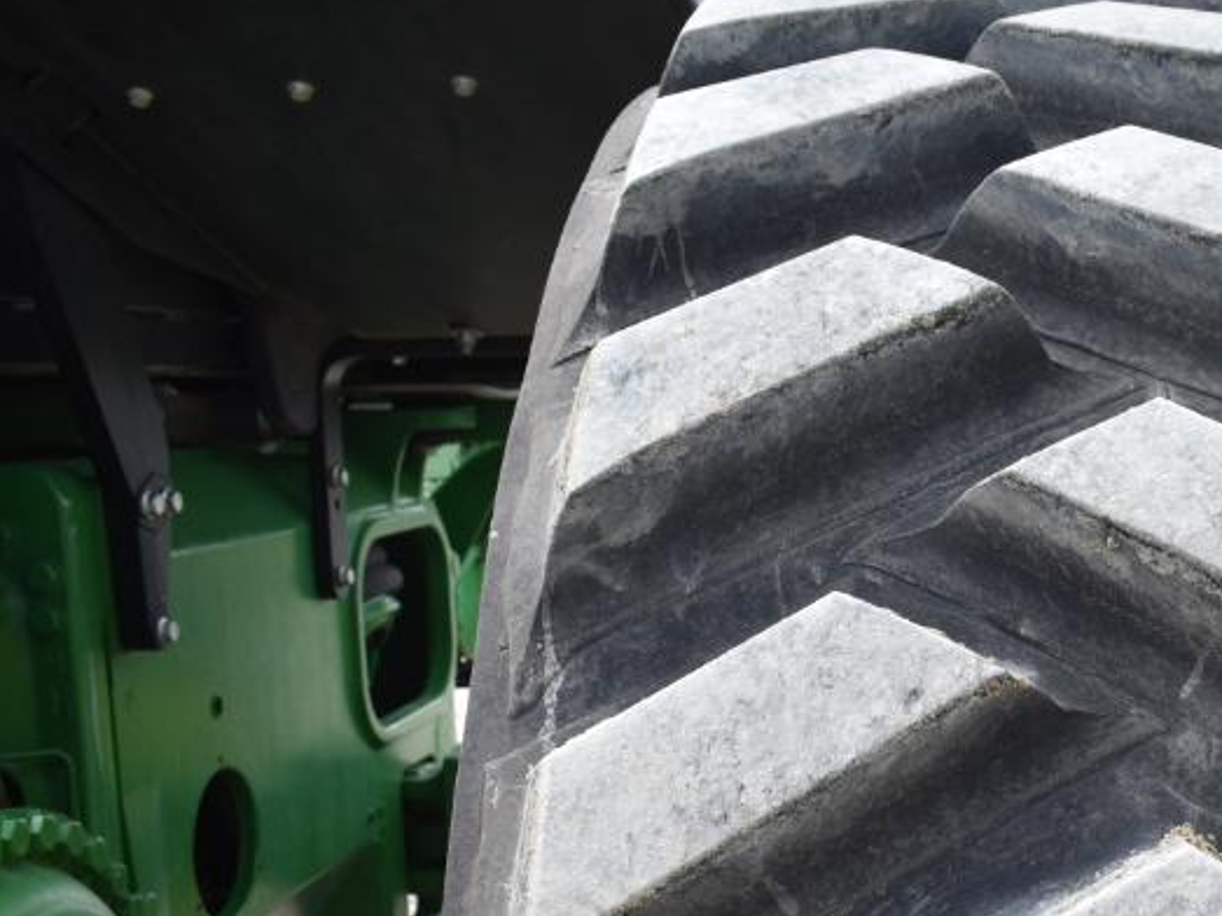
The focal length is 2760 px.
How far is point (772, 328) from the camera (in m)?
1.73
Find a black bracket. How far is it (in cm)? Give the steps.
Position in the image: (110, 403)
Edge pixels: (38, 171), (164, 646)
Size in the image = sqrt((164 - 38)^2 + (646 - 171)^2) = 491 px
Real size ≈ 45.0 cm
Depth = focal length * real size / size in the image = 2760 * 45.0 / 491 = 253.0 cm
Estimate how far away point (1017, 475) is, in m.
1.70
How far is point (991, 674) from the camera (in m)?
1.66
